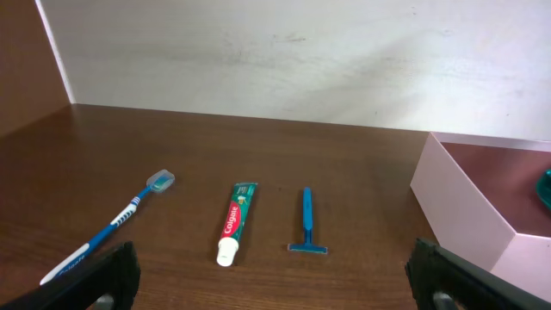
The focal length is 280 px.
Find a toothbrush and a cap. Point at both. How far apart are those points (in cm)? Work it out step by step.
Toothbrush: pixel (161, 180), depth ~ 39.1 cm
Cap: pixel (228, 245), depth ~ 28.6 cm
Offset in the image plane ~ 12.6 cm
Depth offset = 39.1 - 28.6 = 10.5 cm
Distance = sqrt(offset in the image plane**2 + depth offset**2) = sqrt(12.6**2 + 10.5**2) = 16.4 cm
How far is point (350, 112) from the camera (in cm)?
60.7
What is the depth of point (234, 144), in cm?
51.9
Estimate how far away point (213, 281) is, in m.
0.27
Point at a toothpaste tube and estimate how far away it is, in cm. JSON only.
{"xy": [244, 189], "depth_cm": 38.0}
